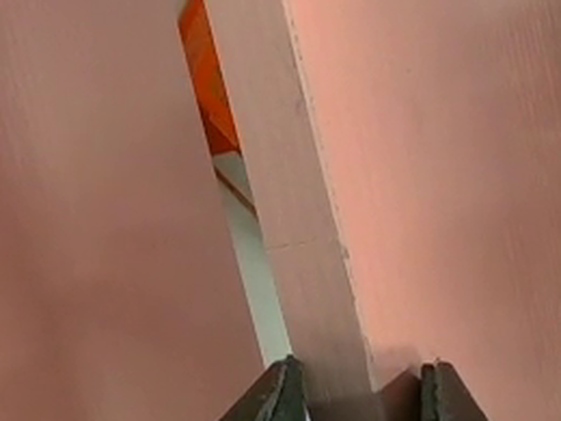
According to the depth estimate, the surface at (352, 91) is 144 millimeters from the camera.
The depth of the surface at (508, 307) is 188 millimeters.
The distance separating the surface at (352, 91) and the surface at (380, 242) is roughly 26 millimeters.
